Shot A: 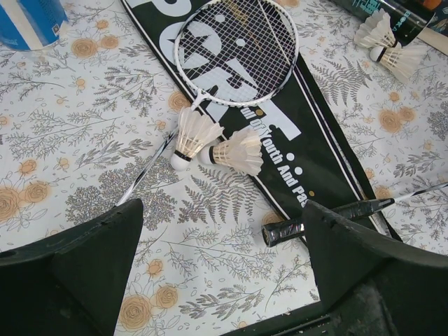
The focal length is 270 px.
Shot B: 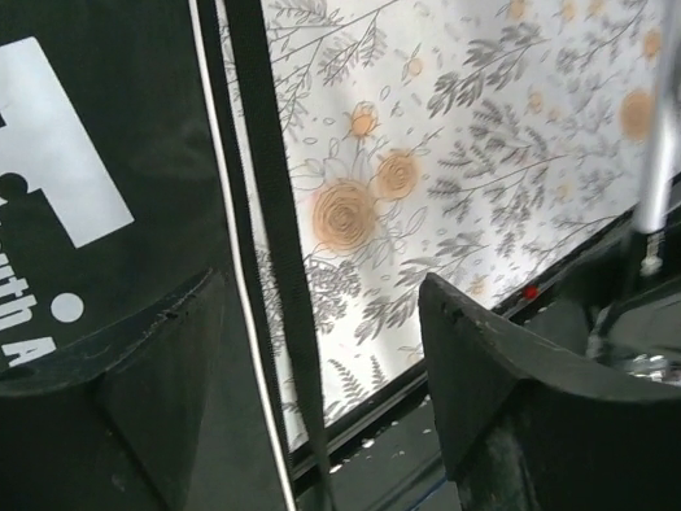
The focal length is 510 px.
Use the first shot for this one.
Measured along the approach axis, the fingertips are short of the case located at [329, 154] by 21.3 centimeters.
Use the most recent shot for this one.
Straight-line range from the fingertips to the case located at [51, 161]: 12.6 centimeters.
